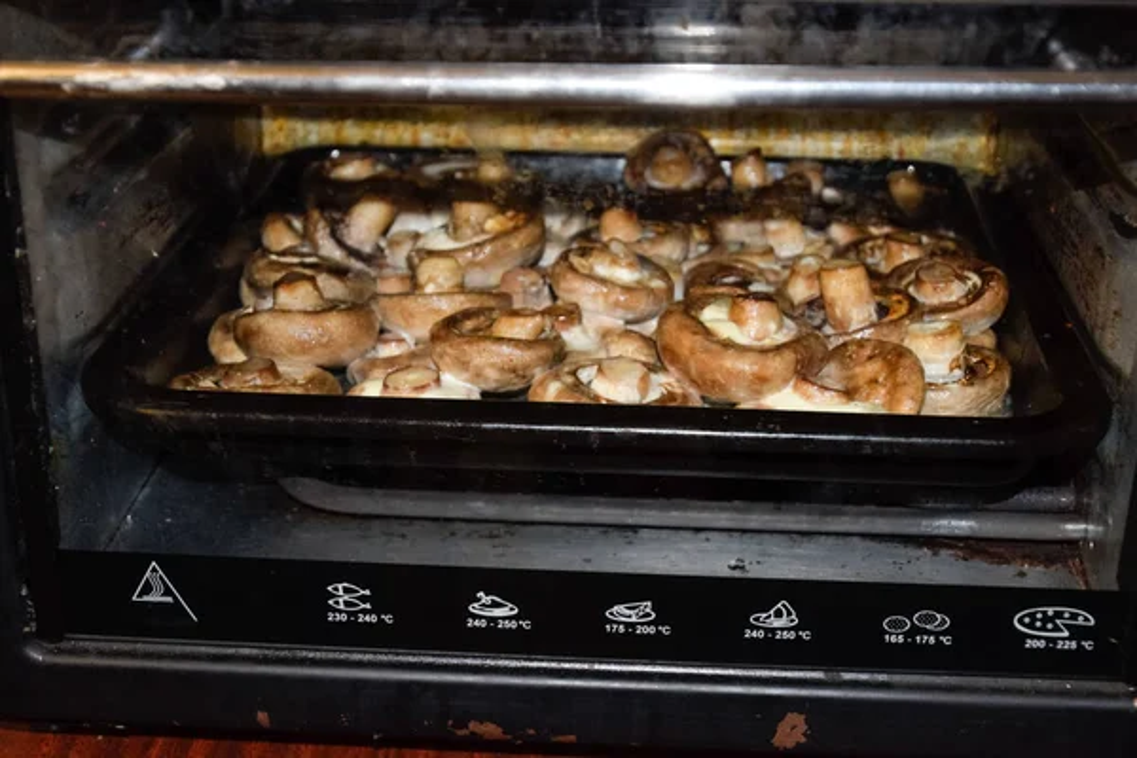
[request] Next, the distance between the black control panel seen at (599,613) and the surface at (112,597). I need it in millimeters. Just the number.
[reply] 150
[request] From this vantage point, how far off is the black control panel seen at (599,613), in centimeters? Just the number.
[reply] 65.8
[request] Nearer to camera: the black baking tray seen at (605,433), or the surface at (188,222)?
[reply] black baking tray seen at (605,433)
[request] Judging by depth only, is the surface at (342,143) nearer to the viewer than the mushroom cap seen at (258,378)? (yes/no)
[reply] No.
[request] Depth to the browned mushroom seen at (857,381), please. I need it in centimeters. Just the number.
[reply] 70.5
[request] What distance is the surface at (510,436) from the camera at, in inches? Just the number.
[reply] 25.7
